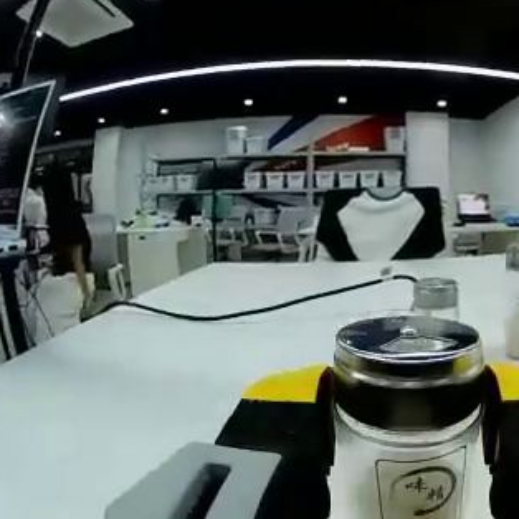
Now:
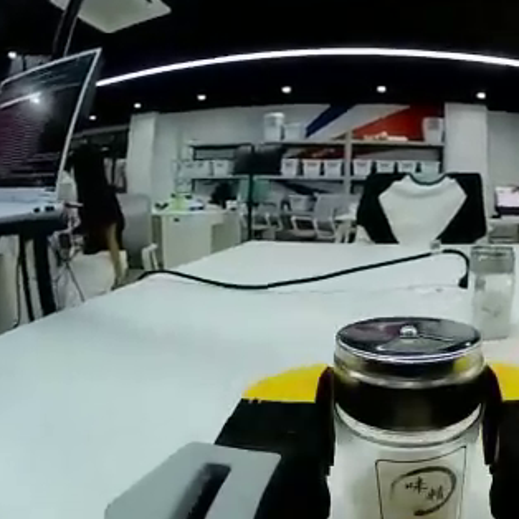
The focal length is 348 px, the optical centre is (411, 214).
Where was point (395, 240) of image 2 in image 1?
[355, 257]
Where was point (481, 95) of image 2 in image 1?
[442, 103]
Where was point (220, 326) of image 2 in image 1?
[184, 362]
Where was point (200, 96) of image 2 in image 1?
[163, 110]
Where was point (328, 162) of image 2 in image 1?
[291, 174]
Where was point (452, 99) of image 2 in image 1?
[413, 109]
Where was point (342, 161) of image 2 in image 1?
[305, 173]
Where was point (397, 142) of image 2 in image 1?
[359, 153]
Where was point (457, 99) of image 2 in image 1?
[418, 108]
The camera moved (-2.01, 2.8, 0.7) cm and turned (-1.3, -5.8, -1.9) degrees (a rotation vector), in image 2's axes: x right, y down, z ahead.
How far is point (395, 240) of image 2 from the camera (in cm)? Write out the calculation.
Same point in image 1: (355, 257)
Lens distortion: small
Without the rotation = (355, 257) rotated by (1.3, 5.8, 1.9) degrees = (390, 247)
Parallax in y = 247 - 240 = 7 px, too small to triangulate
Depth ≈ 121.7 cm
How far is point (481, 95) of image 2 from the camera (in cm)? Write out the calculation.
Same point in image 1: (442, 103)
Lens distortion: too large to triangulate
Depth ≈ 521.2 cm
